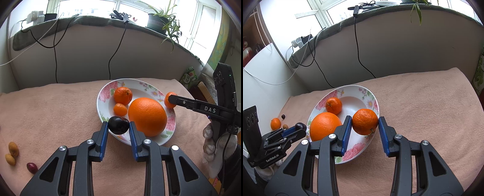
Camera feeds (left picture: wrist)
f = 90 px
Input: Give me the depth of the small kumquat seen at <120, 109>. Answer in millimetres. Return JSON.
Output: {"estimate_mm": 181}
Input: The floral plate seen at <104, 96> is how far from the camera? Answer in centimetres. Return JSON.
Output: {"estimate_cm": 19.0}
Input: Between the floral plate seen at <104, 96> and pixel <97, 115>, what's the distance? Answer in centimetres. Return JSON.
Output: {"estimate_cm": 4.1}
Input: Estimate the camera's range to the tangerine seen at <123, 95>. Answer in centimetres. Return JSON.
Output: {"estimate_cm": 19.0}
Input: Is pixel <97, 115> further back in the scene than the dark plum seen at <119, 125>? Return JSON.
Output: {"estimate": true}
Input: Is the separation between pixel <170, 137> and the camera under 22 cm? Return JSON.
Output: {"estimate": true}
